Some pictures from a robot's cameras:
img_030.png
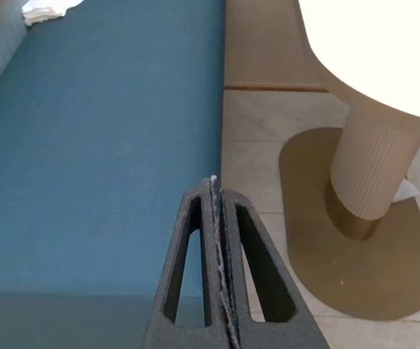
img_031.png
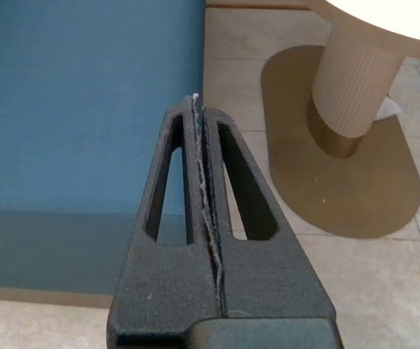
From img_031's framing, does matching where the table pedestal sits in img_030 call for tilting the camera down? No
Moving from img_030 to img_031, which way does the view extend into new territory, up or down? Down
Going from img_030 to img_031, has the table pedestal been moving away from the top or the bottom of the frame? The bottom
